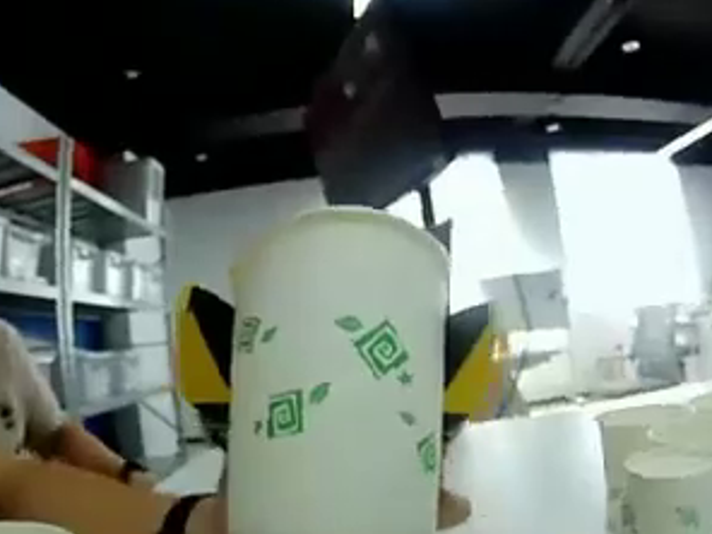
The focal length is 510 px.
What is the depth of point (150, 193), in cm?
333.7
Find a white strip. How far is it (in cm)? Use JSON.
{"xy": [689, 138], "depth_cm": 430.0}
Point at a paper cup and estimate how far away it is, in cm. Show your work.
Pixel: (342, 289)
Opposite edges: (231, 384), (440, 390)
Apparent size = sqrt((440 - 231)^2 + (390 - 384)^2) = 209 px
Physical size: about 5.8 cm
Distance = focal length * physical size / apparent size = 510 * 5.8 / 209 = 14.2 cm
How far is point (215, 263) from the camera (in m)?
4.852
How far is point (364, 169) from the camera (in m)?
1.035
